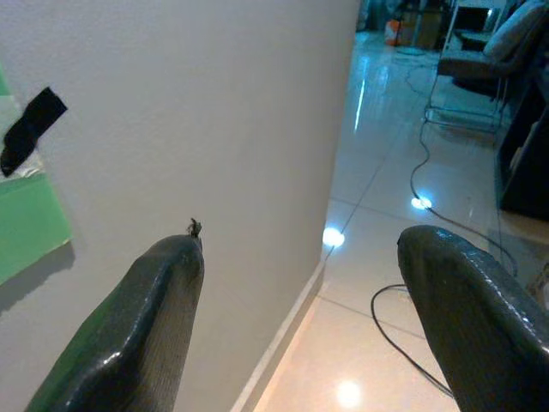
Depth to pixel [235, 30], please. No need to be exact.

326 millimeters

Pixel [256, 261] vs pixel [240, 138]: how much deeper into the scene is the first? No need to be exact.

151 millimeters

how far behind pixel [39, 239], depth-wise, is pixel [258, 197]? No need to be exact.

277 millimeters

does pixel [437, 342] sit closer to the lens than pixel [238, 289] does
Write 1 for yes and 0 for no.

1

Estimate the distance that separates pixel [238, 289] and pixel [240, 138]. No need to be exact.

232 millimeters

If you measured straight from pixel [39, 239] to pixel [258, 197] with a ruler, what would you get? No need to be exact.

302 millimeters

